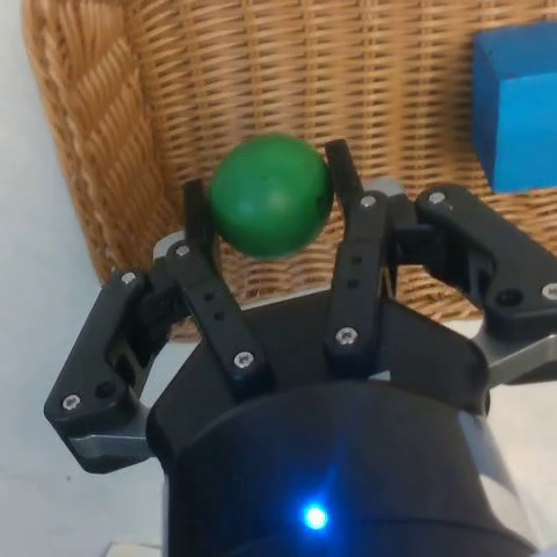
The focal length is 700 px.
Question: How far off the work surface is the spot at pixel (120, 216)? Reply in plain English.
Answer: Its height is 0.051 m.

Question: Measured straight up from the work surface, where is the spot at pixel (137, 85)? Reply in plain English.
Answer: It's 0.016 m up.

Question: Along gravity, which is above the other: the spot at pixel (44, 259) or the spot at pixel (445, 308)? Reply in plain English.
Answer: It's the spot at pixel (445, 308).

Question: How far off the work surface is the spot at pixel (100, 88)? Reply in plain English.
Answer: It's 0.042 m up.

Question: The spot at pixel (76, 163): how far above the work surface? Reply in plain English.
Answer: Its height is 0.063 m.

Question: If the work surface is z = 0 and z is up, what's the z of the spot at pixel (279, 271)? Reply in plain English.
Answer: It's 0.034 m up.

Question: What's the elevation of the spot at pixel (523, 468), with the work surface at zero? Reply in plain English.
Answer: Its height is 0.000 m.

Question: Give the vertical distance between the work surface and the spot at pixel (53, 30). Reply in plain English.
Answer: Its height is 0.064 m.

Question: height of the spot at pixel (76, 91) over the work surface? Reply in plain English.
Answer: It's 0.056 m up.

